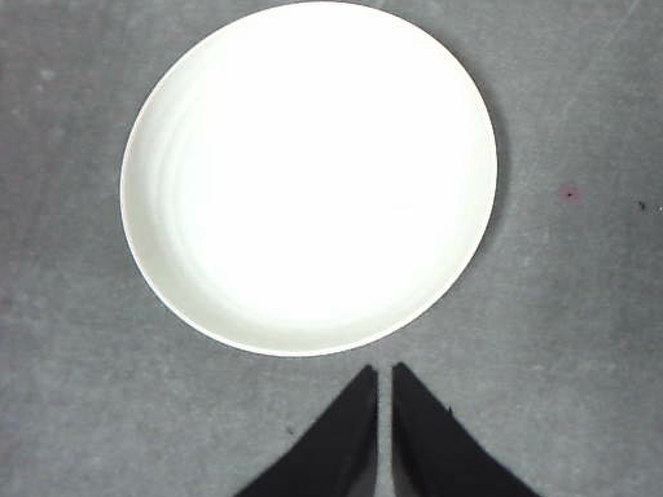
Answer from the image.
Depth reading at the white plate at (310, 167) in millimetres? The white plate sits about 335 mm away.
Compute the lateral displacement of the white plate from the center of the fingertips. Use millimetres. Looks like 42 mm left.
